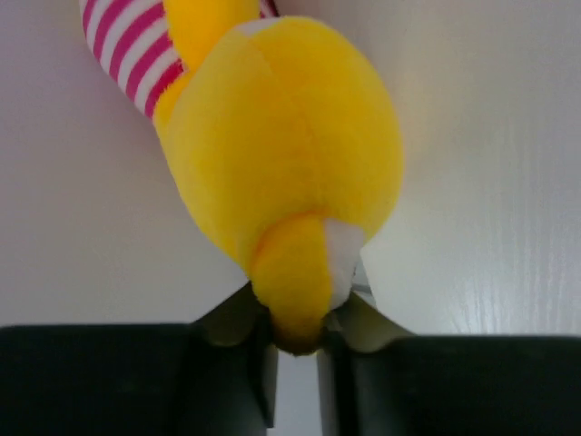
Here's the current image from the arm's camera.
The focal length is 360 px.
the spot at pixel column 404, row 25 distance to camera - 13 centimetres
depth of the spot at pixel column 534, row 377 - 3 centimetres
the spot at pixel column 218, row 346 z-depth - 4 centimetres
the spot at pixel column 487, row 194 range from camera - 15 centimetres
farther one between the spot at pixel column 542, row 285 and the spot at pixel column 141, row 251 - the spot at pixel column 141, row 251
